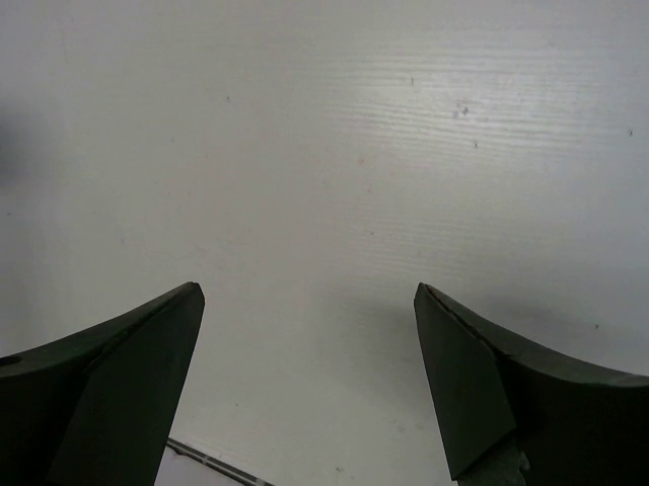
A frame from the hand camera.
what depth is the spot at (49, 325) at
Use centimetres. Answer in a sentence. The camera is separated from the spot at (49, 325) by 47.7cm.
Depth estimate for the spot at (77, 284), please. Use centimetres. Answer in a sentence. The spot at (77, 284) lies at roughly 44.2cm from the camera.
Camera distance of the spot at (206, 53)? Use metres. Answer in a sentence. The camera is separated from the spot at (206, 53) by 0.327m.
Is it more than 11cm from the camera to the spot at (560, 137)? yes
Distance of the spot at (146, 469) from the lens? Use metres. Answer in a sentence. The depth of the spot at (146, 469) is 0.105m.
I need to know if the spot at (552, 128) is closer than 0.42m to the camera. yes
